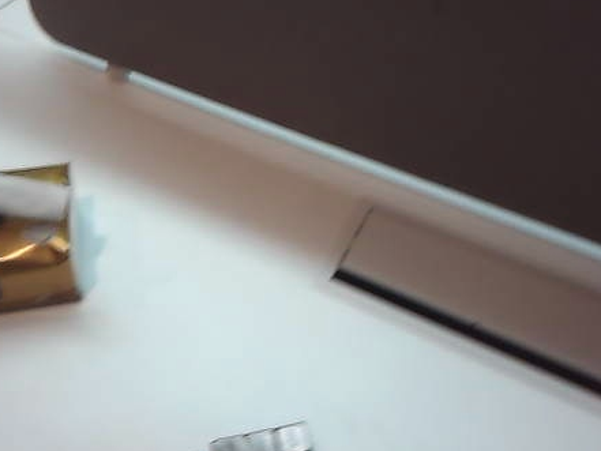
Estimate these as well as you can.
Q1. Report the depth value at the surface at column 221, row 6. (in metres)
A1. 0.534 metres

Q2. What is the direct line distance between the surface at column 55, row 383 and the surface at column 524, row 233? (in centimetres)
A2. 41.4 centimetres

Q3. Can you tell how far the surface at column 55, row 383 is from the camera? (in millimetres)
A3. 435 millimetres

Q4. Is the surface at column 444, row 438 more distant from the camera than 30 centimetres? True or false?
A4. True

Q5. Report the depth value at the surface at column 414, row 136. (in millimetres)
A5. 544 millimetres

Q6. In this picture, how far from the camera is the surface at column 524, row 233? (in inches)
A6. 22.5 inches

